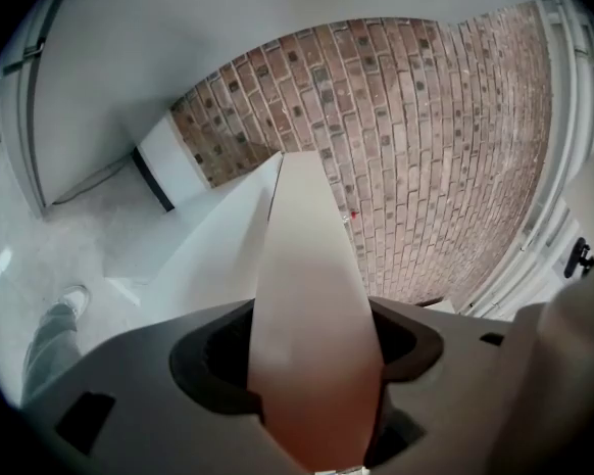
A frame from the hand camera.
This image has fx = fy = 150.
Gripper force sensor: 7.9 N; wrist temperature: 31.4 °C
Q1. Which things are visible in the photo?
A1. Gripper, long pale object, brickwork, pipes, white surfaces, a person's foot and lower leg

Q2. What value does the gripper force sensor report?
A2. 7.9 N

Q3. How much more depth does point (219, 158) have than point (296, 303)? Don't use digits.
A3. forty-eight centimetres

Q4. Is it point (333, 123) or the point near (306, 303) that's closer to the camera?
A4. the point near (306, 303)

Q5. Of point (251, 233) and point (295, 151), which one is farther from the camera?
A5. point (295, 151)

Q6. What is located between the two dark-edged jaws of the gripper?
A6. A long, pale, flat-faced object

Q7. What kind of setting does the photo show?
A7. The photo shows an indoor space with white surfaces and an area of exposed reddish brick.

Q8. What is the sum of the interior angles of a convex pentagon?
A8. 540 degrees

